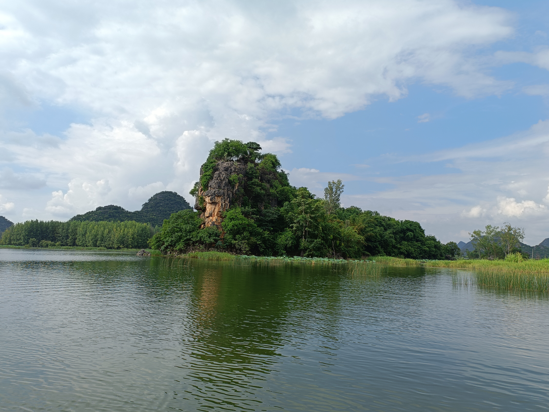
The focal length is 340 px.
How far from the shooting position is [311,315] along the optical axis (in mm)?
17005

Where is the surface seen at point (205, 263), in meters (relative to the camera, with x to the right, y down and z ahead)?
(-10.75, 8.97, 52.52)

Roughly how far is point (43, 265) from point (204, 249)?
32577 millimetres

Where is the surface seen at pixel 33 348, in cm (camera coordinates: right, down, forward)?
(-764, 453, 1071)

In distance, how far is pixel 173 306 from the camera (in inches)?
708

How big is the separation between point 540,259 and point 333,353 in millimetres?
50890

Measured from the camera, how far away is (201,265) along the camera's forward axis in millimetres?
46550

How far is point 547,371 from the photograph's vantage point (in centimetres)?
1044

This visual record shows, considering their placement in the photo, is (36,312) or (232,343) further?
(36,312)

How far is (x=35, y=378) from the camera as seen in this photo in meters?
8.53

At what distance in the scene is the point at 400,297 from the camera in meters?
23.8

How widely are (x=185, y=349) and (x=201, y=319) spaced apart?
392cm

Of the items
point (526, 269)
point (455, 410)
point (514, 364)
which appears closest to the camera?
point (455, 410)

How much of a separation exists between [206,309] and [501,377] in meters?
12.4

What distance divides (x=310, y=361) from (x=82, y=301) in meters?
14.0

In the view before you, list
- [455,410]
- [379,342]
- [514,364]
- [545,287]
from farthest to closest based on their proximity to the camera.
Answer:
[545,287]
[379,342]
[514,364]
[455,410]

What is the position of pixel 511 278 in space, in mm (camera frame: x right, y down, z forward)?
(21508, 6641, 31057)

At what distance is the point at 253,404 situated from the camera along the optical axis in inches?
299

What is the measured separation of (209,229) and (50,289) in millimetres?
48566

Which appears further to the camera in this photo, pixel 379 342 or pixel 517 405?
pixel 379 342

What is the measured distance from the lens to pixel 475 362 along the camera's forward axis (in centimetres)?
1105

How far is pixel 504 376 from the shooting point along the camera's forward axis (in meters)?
9.95

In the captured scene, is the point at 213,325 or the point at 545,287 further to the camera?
the point at 545,287
